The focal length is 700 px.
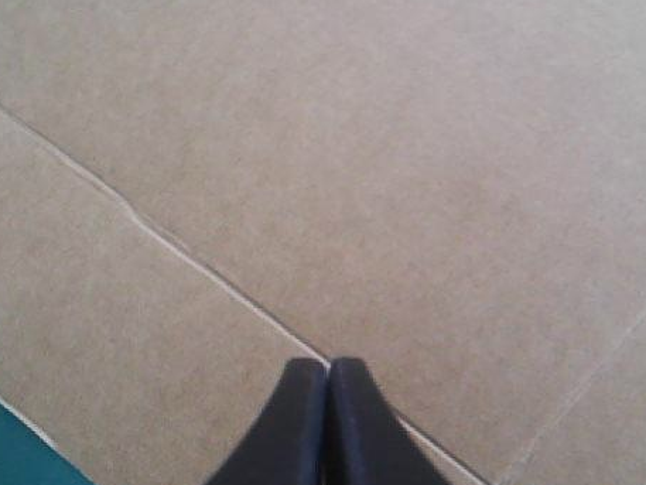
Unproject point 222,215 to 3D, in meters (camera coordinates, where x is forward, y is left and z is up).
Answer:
(0.289, 0.042, 0.011)

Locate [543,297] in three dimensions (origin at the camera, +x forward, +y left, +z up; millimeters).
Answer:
(272, -85, -21)

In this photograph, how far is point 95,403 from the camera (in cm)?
28.2

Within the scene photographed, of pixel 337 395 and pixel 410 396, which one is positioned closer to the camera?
pixel 337 395

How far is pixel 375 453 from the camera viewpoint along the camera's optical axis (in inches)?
3.46

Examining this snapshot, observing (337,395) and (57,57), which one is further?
(57,57)

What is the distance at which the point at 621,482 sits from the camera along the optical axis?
0.861ft

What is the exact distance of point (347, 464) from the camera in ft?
0.283

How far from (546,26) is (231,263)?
0.162m

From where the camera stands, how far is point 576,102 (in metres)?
0.279

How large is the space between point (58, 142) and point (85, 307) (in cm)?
7.2

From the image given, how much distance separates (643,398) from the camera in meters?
0.265

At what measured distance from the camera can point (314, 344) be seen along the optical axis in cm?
27.8

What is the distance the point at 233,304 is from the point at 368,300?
54 mm

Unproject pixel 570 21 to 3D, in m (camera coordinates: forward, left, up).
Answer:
(0.284, -0.100, 0.090)

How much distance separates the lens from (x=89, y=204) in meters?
0.294

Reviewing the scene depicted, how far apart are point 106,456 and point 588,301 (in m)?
0.197

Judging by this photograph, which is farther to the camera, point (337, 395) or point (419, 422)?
point (419, 422)

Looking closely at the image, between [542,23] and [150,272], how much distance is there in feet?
0.625

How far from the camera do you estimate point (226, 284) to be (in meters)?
0.284

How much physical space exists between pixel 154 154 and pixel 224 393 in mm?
103
